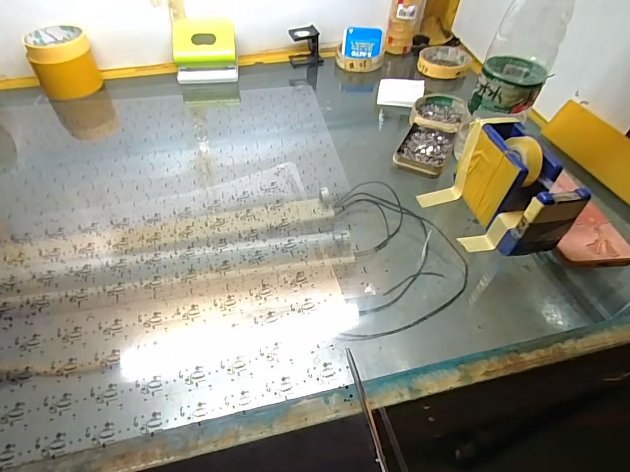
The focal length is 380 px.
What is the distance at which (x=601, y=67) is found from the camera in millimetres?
499

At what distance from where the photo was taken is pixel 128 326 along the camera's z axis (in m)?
0.315

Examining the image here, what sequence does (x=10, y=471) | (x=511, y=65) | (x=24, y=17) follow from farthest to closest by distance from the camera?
(x=24, y=17)
(x=511, y=65)
(x=10, y=471)

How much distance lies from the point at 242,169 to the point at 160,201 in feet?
0.354

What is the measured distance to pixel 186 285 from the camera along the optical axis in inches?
13.69

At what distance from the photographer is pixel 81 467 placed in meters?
0.246

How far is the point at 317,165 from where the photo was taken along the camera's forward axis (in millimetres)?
485

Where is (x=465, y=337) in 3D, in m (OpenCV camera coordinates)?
(0.205, 0.141, 0.523)

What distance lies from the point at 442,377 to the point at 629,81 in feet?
1.380

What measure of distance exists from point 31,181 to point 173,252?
22.4cm

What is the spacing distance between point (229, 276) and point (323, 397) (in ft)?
0.462

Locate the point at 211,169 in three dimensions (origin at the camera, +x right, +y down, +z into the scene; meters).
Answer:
(-0.131, -0.082, 0.471)

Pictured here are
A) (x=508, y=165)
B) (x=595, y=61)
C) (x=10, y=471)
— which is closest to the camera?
(x=10, y=471)

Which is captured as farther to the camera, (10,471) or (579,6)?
(579,6)

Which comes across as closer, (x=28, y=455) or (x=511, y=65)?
(x=28, y=455)

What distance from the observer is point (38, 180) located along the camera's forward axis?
44.1cm

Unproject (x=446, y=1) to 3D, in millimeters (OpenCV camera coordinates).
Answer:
(247, -444, 758)

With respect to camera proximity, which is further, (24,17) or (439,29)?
(439,29)

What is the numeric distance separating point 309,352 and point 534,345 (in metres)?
0.198

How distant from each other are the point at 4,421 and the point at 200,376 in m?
0.143

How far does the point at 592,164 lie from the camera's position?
50.2cm

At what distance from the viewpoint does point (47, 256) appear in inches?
14.34

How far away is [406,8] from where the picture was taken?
2.226ft
